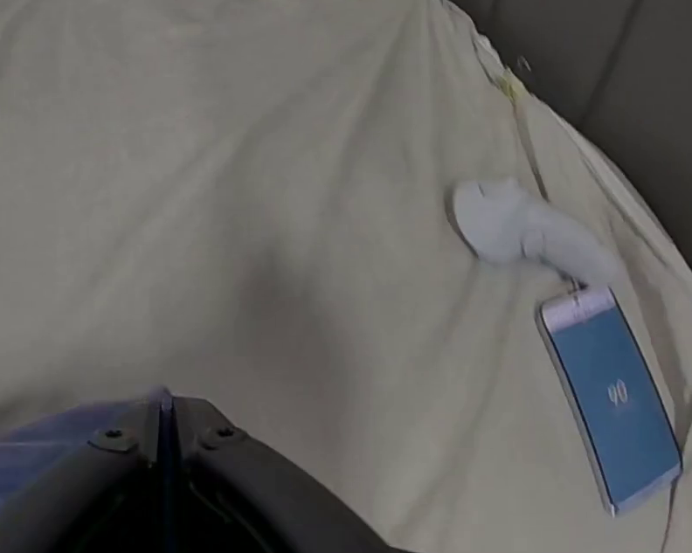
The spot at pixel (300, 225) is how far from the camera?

337 mm

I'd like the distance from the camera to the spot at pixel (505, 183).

341 mm

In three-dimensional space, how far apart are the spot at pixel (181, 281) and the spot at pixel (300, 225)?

89 mm

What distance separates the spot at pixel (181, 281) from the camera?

303 mm

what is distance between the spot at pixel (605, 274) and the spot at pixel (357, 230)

185 mm

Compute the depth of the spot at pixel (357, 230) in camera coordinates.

345 mm

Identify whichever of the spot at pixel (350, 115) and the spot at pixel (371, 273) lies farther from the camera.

The spot at pixel (350, 115)

